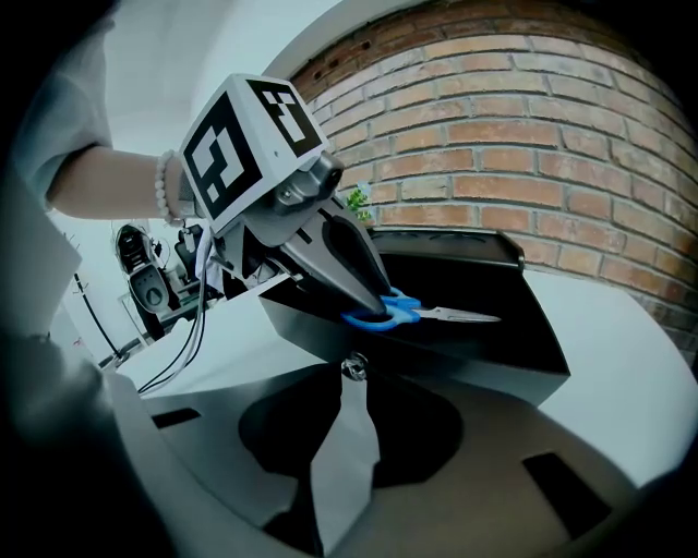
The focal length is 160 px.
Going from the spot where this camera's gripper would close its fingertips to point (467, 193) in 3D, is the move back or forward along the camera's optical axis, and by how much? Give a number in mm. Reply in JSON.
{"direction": "forward", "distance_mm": 186}

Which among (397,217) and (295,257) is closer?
(295,257)

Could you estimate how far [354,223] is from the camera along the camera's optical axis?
0.509 ft

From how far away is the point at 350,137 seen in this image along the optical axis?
39.2 cm

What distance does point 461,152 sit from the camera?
0.853 feet

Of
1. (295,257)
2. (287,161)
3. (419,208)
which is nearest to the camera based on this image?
(287,161)

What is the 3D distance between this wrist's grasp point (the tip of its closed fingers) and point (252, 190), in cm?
11.2

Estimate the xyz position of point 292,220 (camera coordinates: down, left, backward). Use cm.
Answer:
(-3.9, 4.0, -10.2)

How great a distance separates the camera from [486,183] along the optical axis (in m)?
0.258

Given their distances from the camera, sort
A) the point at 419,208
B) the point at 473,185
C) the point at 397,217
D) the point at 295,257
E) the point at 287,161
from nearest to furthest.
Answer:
1. the point at 287,161
2. the point at 295,257
3. the point at 473,185
4. the point at 419,208
5. the point at 397,217

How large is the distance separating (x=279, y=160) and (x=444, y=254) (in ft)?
0.566

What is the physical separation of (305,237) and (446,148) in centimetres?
38.8

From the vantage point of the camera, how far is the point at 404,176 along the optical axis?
0.361m

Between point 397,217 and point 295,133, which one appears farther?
point 397,217

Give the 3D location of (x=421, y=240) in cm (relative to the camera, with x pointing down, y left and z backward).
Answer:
(-6.0, -10.5, -23.7)

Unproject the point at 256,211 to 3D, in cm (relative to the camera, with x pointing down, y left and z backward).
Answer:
(-4.0, 5.7, -8.5)

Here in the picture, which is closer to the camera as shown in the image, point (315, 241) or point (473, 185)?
point (315, 241)

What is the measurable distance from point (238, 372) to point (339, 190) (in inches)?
20.96

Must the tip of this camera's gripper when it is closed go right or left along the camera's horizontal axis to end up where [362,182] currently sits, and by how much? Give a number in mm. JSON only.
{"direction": "right", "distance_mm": 27}

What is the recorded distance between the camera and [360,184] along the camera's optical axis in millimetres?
325

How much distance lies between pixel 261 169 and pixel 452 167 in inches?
15.60

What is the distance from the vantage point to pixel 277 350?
7.04 inches

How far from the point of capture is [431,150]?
29.6cm

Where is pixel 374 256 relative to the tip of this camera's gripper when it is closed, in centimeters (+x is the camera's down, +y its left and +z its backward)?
(-7.5, -2.8, -5.2)

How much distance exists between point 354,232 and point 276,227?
7.7cm

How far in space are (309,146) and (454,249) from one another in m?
0.187

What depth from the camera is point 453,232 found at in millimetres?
265
